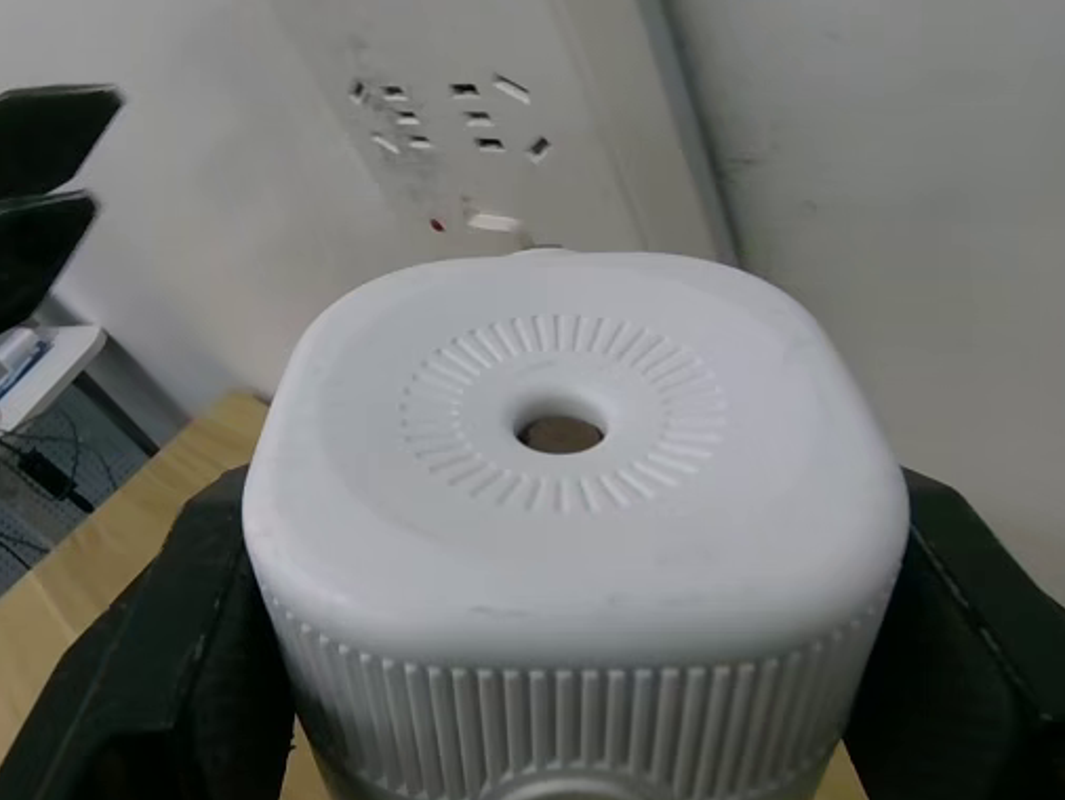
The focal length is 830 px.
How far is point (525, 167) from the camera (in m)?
0.171
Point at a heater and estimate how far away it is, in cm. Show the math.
Position in the image: (577, 491)
Endpoints: (255, 570), (899, 570)
Size in the image = 899 - 255 = 644 px
Real size: about 5.0 cm
Distance from the camera = focal length * real size / size in the image = 830 * 5.0 / 644 = 6.4 cm
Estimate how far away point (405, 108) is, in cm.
18.2
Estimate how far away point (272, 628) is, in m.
0.072
